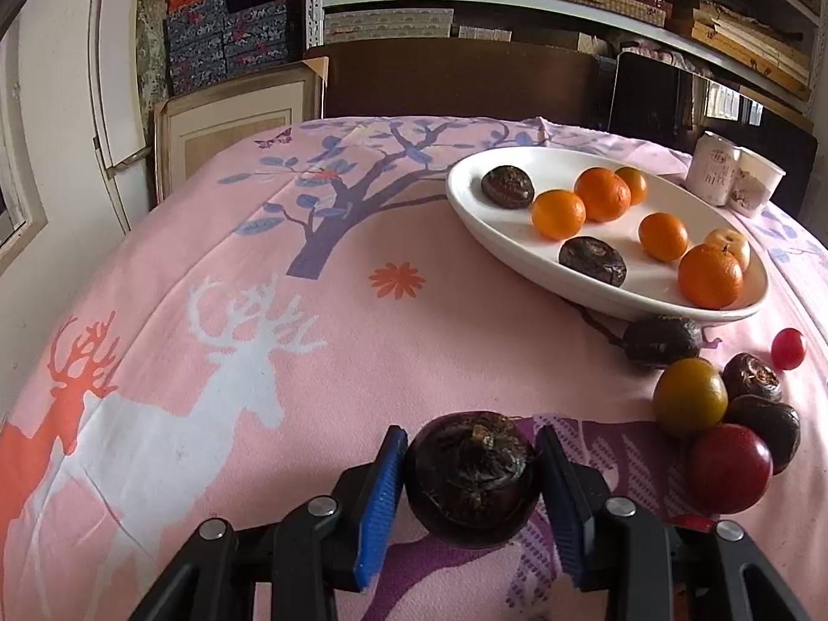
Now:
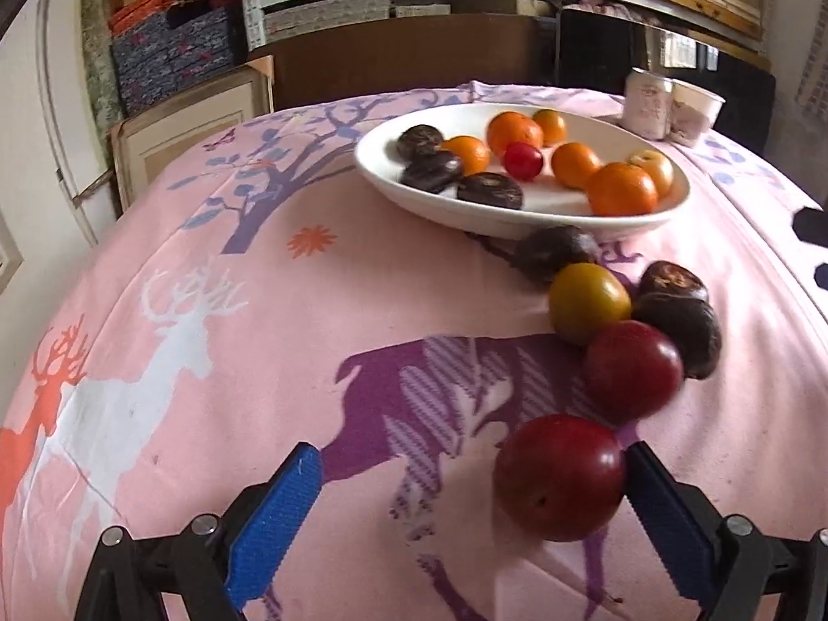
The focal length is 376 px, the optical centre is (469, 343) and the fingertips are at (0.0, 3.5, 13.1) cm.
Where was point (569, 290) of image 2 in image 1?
[679, 385]
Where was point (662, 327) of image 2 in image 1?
[758, 431]
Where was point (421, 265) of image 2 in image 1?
[522, 330]
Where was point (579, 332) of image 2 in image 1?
[683, 427]
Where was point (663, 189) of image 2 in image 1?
[744, 274]
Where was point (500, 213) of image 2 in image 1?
[613, 292]
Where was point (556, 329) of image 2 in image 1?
[658, 418]
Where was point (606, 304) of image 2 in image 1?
[712, 403]
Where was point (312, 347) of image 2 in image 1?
[411, 412]
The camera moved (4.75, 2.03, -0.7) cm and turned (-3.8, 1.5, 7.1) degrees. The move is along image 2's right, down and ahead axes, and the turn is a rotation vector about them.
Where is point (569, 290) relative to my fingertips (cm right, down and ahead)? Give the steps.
Match in image 1: (679, 385)
Lens distortion: too large to triangulate
Estimated depth: about 14.9 cm
Right of the camera: about 4.1 cm
Down from the camera: about -2.2 cm
From the fingertips = (right, down, depth) - fingertips = (4.1, -2.2, 14.9) - (0.0, 3.5, 13.1) = (4.1, -5.7, 1.8) cm
Between the fingers? no
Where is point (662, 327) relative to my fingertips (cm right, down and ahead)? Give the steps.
Match in image 1: (758, 431)
Lens distortion: too large to triangulate
Estimated depth: about 13.6 cm
Right of the camera: about 7.7 cm
Down from the camera: about -0.7 cm
From the fingertips = (right, down, depth) - fingertips = (7.7, -0.7, 13.6) - (0.0, 3.5, 13.1) = (7.7, -4.2, 0.5) cm
Between the fingers? no
